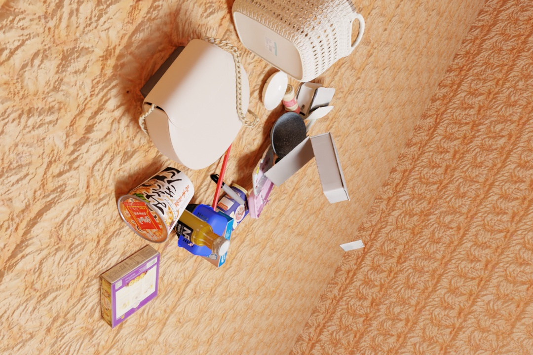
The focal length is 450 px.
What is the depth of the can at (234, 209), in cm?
125.7
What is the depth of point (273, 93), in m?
1.156
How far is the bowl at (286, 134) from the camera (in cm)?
128.5
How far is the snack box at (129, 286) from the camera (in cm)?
103.7
